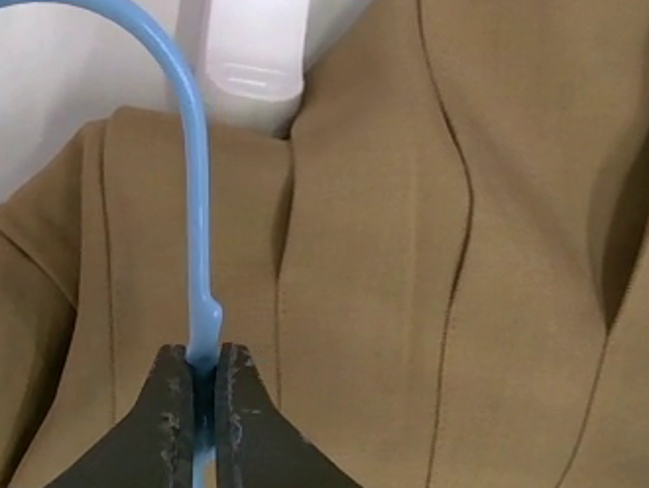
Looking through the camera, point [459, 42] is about 22.1 cm away.
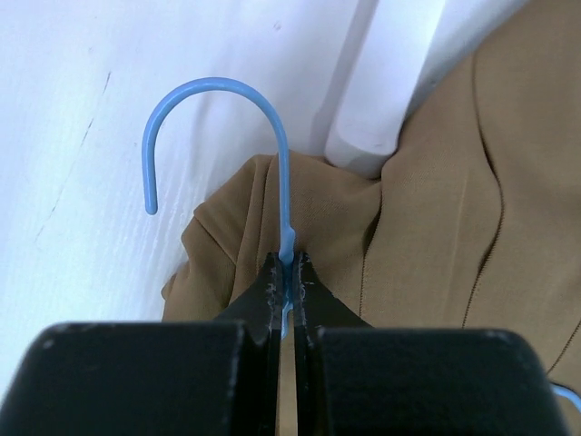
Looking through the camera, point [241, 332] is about 3.6 cm away.
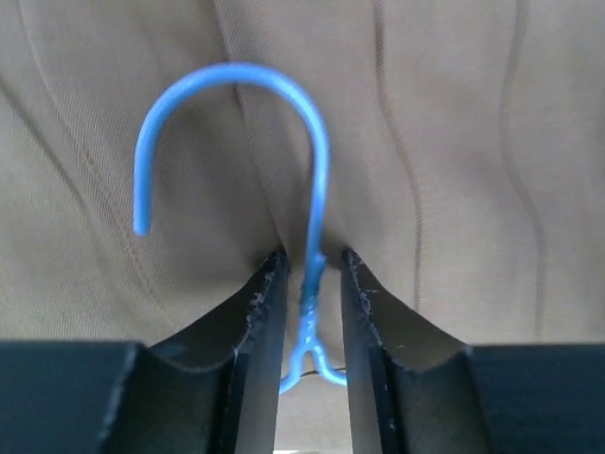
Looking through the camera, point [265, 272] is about 12.3 cm away.
